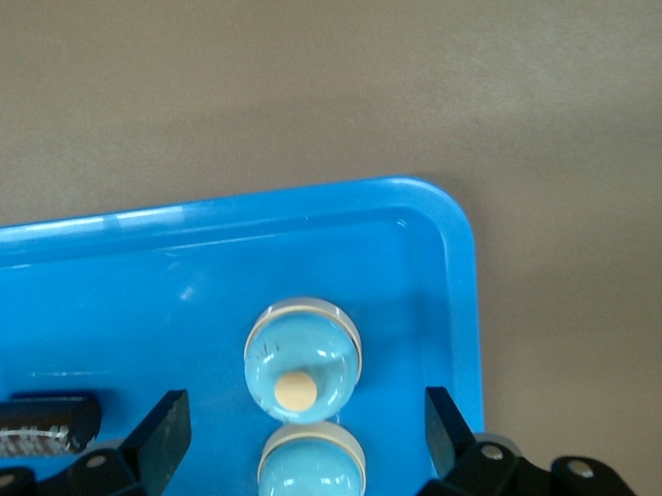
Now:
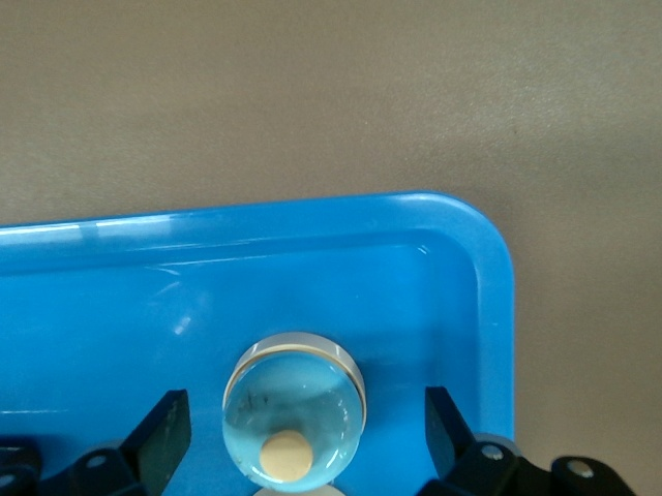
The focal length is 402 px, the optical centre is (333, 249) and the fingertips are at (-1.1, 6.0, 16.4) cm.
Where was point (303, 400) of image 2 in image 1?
[308, 350]
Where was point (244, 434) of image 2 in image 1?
[262, 376]
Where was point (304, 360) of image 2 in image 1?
[309, 319]
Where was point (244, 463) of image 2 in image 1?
[263, 400]
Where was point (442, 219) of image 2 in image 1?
[416, 199]
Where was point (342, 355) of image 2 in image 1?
[341, 315]
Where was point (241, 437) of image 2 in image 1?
[260, 379]
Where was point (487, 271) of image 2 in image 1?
[452, 240]
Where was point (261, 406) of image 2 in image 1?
[275, 355]
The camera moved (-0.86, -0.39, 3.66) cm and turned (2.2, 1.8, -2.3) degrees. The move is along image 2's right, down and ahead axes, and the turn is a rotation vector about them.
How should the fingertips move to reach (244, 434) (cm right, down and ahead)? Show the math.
Same point in image 1: (262, 376)
Lens distortion: small
Without the rotation = (262, 376) rotated by (-2.2, -1.8, 2.3) degrees = (242, 391)
Disparity in y = 391 − 434 = -43 px
Pixels from centre = 391 − 249 = 142 px
Depth = (focal length × move down − pixels from centre × move ahead) ÷ disparity = (402 × (-0.39) − 142 × 3.66) ÷ (-43) = (-156.78 − 519.72) ÷ (-43) = -676.5 ÷ (-43) = 15.7 cm
Right of the camera = (x − centre x) × depth ÷ focal length = (244 − 333) × 15.7 ÷ 402 = -3.5 cm
Down from the camera = (y − centre y) × depth ÷ focal length = (434 − 249) × 15.7 ÷ 402 = 7.2 cm
Offset = (right, down, depth) − fingertips = (-3.5, 7.2, 15.7) − (-1.1, 6.0, 16.4) = (-2.4, 1.2, -0.7) cm
Is that point where the fingertips would close? maybe
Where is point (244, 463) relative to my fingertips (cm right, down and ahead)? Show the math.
Same point in image 1: (263, 400)
Lens distortion: small
Without the rotation = (263, 400) rotated by (-2.2, -1.8, 2.3) degrees = (242, 416)
Disparity in y = 416 − 463 = -47 px
Pixels from centre = 416 − 249 = 167 px
Depth = (focal length × move down − pixels from centre × move ahead) ÷ disparity = (402 × (-0.39) − 167 × 3.66) ÷ (-47) = (-156.78 − 611.22) ÷ (-47) = -768 ÷ (-47) = 16.3 cm
Right of the camera = (x − centre x) × depth ÷ focal length = (244 − 333) × 16.3 ÷ 402 = -3.6 cm
Down from the camera = (y − centre y) × depth ÷ focal length = (463 − 249) × 16.3 ÷ 402 = 8.7 cm
Offset = (right, down, depth) − fingertips = (-3.6, 8.7, 16.3) − (-1.1, 6.0, 16.4) = (-2.5, 2.7, -0.1) cm
Is that point where the fingertips would close? no
